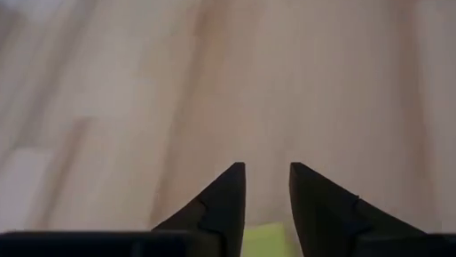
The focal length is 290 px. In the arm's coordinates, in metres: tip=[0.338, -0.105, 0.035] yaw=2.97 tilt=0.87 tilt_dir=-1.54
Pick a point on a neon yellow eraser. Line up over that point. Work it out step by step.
Neon yellow eraser: pixel (266, 254)
Spot straight below the gripper: (284, 205)
Offset right in the picture ≈ -0.011 m
Offset up in the picture ≈ -0.022 m
Picture right, in the arm's axes = (cos(yaw), sin(yaw)) = (cos(2.97), sin(2.97)) = (-0.985, 0.171)
Picture up, in the arm's axes = (-sin(yaw), cos(yaw)) = (-0.171, -0.985)
Move = offset right · picture right + offset up · picture up = -0.011 · (-0.985, 0.171) + (-0.022) · (-0.171, -0.985) = (0.015, 0.020) m
New position = tip + move = (0.338, -0.105) + (0.015, 0.020) = (0.353, -0.085) m
Length of the move = √(0.015² + 0.020²) = 0.025 m
Lined up already (within 0.02 m)? 0.025 ≥ 0.02, so no
